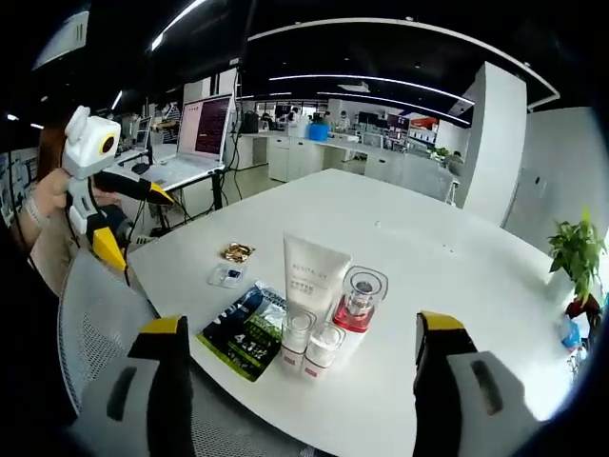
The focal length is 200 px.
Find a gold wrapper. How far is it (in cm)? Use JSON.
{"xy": [235, 252], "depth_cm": 43.1}
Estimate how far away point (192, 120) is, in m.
0.60
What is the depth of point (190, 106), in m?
0.60
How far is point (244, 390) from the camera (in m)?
0.18
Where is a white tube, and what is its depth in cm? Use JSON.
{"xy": [316, 268], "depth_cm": 16.7}
